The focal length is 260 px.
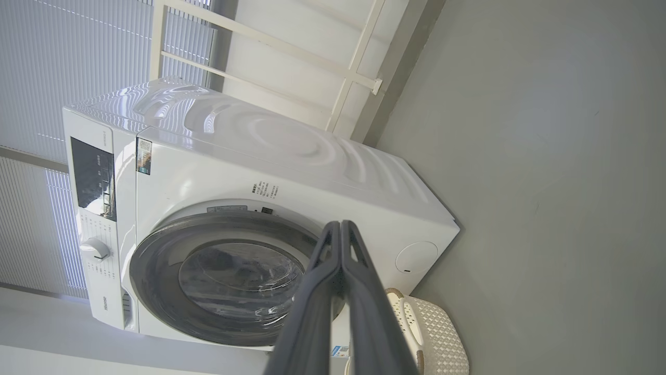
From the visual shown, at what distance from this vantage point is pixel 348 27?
109.2 centimetres

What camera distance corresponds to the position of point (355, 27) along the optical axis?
3.595 ft
